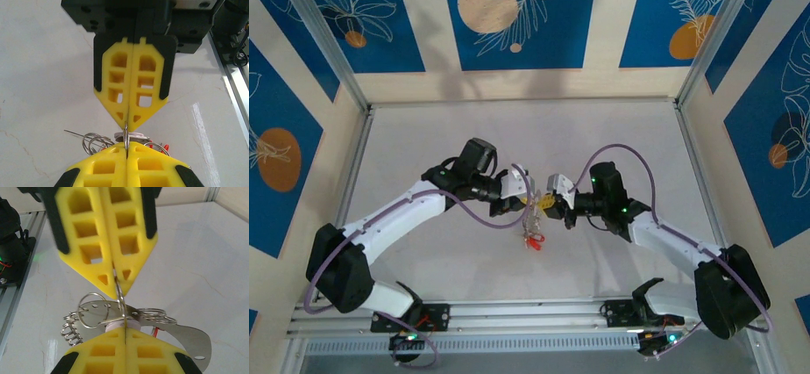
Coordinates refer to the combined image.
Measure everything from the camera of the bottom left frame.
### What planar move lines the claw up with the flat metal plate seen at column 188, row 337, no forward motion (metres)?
0.052 metres to the right; 0.026 metres down

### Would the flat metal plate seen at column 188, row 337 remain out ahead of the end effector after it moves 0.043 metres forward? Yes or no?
no

